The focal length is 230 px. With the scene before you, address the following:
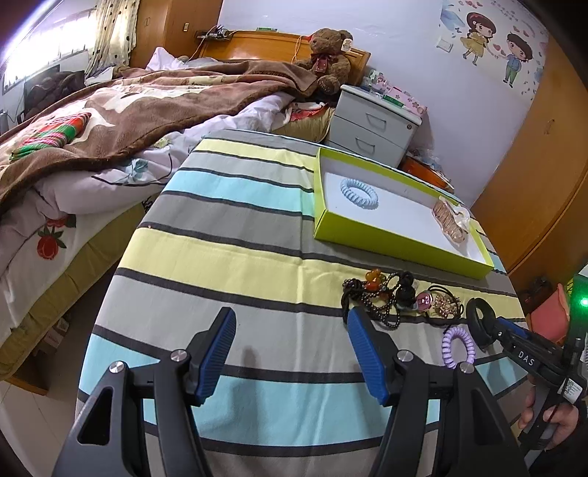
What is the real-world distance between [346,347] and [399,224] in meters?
0.19

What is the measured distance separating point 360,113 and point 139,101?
0.90m

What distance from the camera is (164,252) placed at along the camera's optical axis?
16.4 cm

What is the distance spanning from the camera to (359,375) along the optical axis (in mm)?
139

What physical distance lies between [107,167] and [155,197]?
12.8 centimetres

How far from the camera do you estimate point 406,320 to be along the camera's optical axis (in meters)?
0.18

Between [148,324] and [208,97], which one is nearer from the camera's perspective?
[148,324]

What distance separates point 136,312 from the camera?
0.13 m

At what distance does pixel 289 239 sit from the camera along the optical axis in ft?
0.68

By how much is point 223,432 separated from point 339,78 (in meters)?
1.31

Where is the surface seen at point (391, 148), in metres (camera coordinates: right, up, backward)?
(0.469, 0.488, -0.898)

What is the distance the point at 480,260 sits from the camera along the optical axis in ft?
0.84

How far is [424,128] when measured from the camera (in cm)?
107.2

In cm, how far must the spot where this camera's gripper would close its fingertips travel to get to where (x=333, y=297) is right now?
5.8

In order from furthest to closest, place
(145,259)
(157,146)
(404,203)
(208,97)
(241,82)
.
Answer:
(241,82) → (208,97) → (157,146) → (404,203) → (145,259)

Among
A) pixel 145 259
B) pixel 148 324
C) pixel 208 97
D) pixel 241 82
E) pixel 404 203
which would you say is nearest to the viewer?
pixel 148 324

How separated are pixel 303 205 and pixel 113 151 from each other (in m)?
0.41

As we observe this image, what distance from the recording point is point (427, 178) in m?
1.07

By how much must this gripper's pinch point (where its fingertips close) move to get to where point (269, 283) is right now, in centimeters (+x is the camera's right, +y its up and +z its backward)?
(-1.6, 1.1, -4.2)

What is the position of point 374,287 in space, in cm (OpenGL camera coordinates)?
(7.0, -2.9, -17.8)

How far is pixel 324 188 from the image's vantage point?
0.898 feet

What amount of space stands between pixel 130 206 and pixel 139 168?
0.08 m

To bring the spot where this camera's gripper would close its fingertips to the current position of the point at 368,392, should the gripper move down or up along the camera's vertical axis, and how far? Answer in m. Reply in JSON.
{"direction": "down", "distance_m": 0.064}

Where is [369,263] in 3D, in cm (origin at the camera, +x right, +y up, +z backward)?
(7.7, -1.0, -21.2)

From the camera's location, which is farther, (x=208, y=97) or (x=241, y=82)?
(x=241, y=82)

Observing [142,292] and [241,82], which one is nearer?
[142,292]

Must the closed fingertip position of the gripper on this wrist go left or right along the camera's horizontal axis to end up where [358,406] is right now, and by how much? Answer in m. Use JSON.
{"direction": "right", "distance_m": 0.047}
